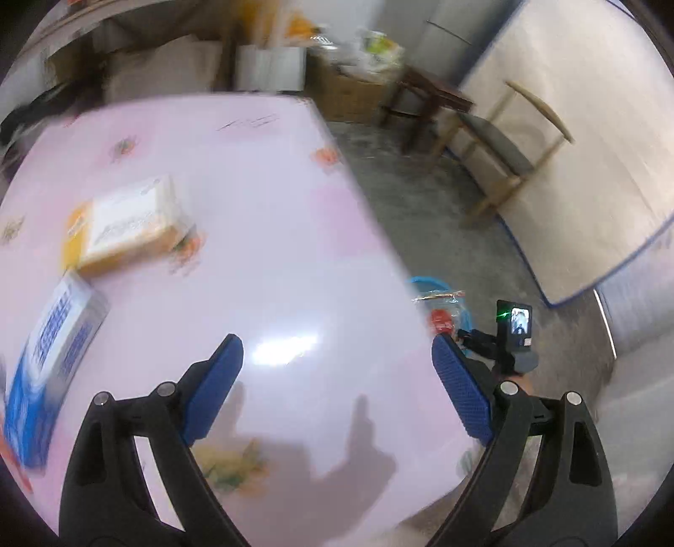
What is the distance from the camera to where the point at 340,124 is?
127.2cm

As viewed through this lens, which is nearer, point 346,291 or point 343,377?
point 343,377

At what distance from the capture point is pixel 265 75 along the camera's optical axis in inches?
42.91

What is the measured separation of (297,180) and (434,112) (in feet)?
3.70

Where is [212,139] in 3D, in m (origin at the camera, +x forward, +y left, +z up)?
(0.288, 0.170, 0.174)

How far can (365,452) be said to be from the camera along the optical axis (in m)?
0.17

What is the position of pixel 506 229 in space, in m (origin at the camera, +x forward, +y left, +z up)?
(1.275, -0.979, 0.222)

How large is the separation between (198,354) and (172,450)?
0.14 m

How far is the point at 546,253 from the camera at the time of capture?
1062 mm

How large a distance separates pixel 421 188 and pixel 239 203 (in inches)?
43.54

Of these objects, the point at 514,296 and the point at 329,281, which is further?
the point at 514,296

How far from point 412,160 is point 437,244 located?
0.56 metres

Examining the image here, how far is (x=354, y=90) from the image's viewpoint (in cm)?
111.2

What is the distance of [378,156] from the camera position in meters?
1.20

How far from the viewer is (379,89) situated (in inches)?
44.90

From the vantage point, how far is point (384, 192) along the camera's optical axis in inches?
42.18

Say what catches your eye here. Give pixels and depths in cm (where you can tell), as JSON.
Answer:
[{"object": "small lit screen", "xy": [520, 321]}, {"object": "pink flowered bench", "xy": [261, 211], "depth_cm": 25.3}, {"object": "wooden chair", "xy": [505, 160], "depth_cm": 79.4}]

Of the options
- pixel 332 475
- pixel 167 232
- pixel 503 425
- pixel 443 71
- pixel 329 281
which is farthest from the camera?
pixel 443 71
